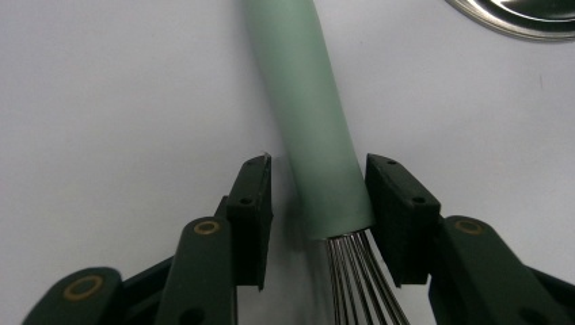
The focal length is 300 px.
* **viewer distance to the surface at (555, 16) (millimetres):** 137
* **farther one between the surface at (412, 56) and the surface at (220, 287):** surface at (412, 56)
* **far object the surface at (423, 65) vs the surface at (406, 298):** surface at (423, 65)
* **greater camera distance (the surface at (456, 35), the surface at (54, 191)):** surface at (456, 35)
